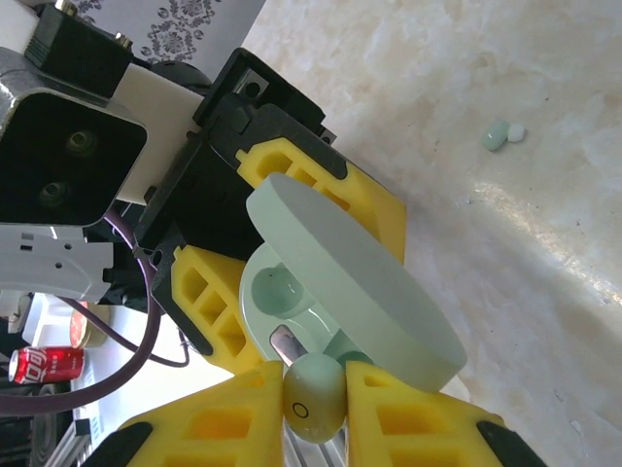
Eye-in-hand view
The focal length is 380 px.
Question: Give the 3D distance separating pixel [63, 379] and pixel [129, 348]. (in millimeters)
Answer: about 499 mm

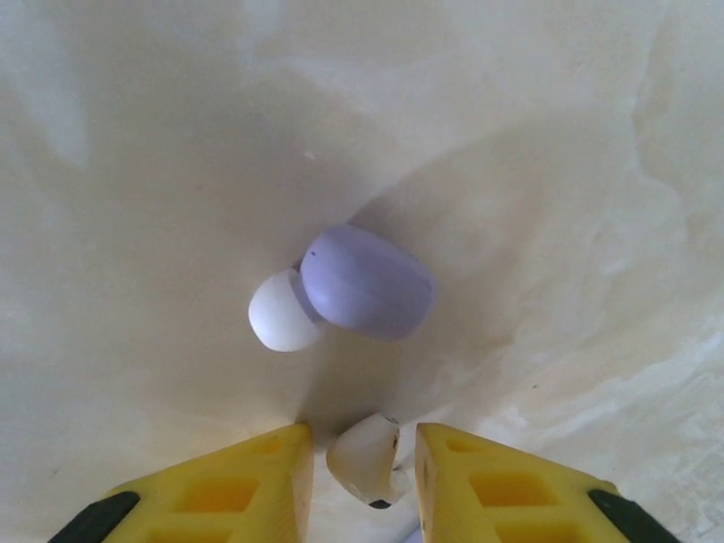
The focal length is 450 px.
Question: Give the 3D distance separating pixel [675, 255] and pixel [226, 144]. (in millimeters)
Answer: about 103 mm

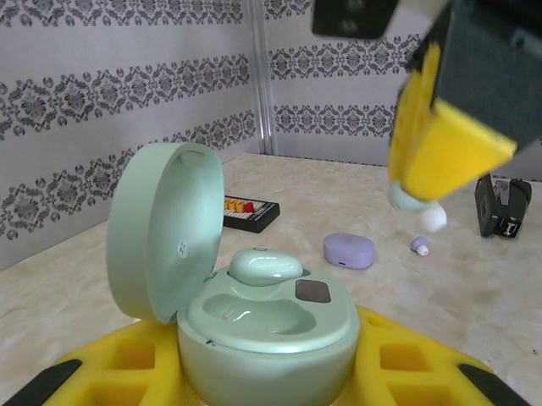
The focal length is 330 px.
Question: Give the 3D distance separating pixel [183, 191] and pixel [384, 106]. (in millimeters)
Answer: about 715 mm

